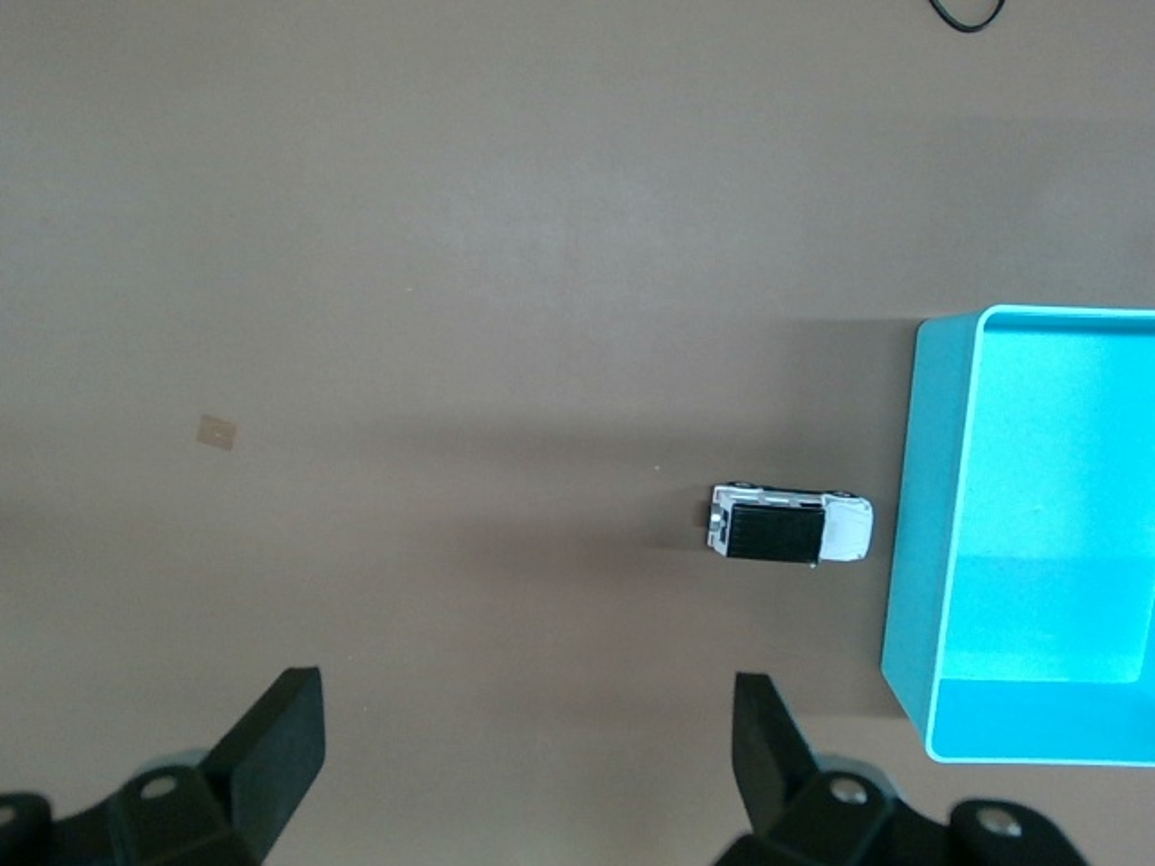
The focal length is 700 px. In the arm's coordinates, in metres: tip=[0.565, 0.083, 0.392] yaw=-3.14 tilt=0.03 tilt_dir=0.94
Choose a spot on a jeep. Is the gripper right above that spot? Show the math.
Jeep: at (787, 525)
Going straight down, the gripper lands at: (571, 442)
Gap right in the picture ≈ 0.161 m
Gap up in the picture ≈ -0.057 m
Picture right, in the arm's axes = (cos(yaw), sin(yaw)) = (cos(-3.14), sin(-3.14)) = (-1.000, -0.002)
Picture up, in the arm's axes = (-sin(yaw), cos(yaw)) = (0.002, -1.000)
Move = gap right × picture right + gap up × picture up = 0.161 × (-1.000, -0.002) + (-0.057) × (0.002, -1.000) = (-0.161, 0.057) m
New position = tip + move = (0.565, 0.083) + (-0.161, 0.057) = (0.404, 0.140) m
Length of the move = √((-0.161)² + 0.057²) = 0.171 m
Lined up (within 0.02 m)? 0.171 ≥ 0.02, so no
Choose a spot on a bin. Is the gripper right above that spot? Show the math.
Bin: at (928, 542)
Going straight down, the gripper lands at: (571, 442)
Gap right in the picture ≈ 0.259 m
Gap up in the picture ≈ -0.065 m
Picture right, in the arm's axes = (cos(yaw), sin(yaw)) = (cos(-3.14), sin(-3.14)) = (-1.000, -0.002)
Picture up, in the arm's axes = (-sin(yaw), cos(yaw)) = (0.002, -1.000)
Move = gap right × picture right + gap up × picture up = 0.259 × (-1.000, -0.002) + (-0.065) × (0.002, -1.000) = (-0.259, 0.064) m
New position = tip + move = (0.565, 0.083) + (-0.259, 0.064) = (0.306, 0.147) m
Length of the move = √((-0.259)² + 0.064²) = 0.267 m
Lined up (within 0.02 m)? 0.267 ≥ 0.02, so no
